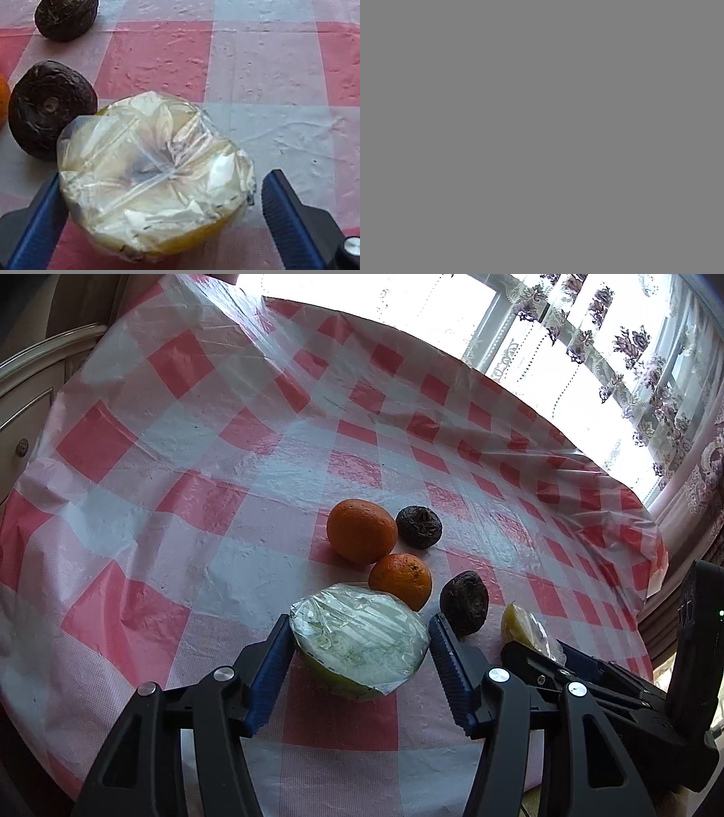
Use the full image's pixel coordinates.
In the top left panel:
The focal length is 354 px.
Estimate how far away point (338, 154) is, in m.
0.13
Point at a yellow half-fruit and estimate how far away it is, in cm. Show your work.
Pixel: (154, 177)
Edges: (70, 213), (229, 139)
Size in the image = √((229 − 70)² + (213 − 139)²) = 175 px
True size ≈ 5.6 cm
Distance = focal length × true size ÷ size in the image = 354 × 5.6 ÷ 175 = 11.3 cm
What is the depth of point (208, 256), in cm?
11.7
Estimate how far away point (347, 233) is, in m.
0.11
